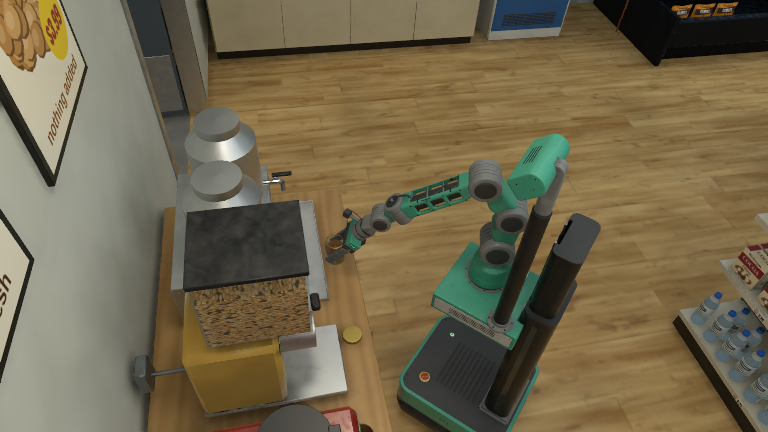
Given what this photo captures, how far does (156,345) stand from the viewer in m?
1.747

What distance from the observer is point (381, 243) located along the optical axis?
10.684ft

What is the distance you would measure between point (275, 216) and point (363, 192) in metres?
2.255

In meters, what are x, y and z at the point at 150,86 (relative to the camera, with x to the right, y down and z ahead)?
(-0.932, -0.517, 2.175)

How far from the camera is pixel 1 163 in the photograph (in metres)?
0.957

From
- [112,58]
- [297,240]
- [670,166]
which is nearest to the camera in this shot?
[297,240]

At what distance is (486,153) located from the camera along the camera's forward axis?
12.700ft

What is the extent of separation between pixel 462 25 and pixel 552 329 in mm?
3527

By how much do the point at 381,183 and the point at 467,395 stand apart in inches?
64.40

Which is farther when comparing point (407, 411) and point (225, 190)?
point (407, 411)

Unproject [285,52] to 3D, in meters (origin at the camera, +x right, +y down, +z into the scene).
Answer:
(-0.831, -1.379, 4.594)

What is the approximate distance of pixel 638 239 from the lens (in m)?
3.383

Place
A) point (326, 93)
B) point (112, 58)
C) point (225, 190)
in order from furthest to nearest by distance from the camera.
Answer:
point (326, 93), point (112, 58), point (225, 190)

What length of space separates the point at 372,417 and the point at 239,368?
449 mm

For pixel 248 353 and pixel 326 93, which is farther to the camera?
pixel 326 93

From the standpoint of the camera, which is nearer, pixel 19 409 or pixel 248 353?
pixel 19 409

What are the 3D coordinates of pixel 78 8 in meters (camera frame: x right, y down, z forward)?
(-0.818, -0.556, 1.459)

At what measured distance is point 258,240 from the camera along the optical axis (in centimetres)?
124.4

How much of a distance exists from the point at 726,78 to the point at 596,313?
9.937 feet

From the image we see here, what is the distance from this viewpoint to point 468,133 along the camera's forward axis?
401.6 centimetres

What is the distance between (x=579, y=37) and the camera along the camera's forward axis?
5075 mm

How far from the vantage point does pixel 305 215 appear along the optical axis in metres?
2.157

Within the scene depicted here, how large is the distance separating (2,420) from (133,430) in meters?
0.687
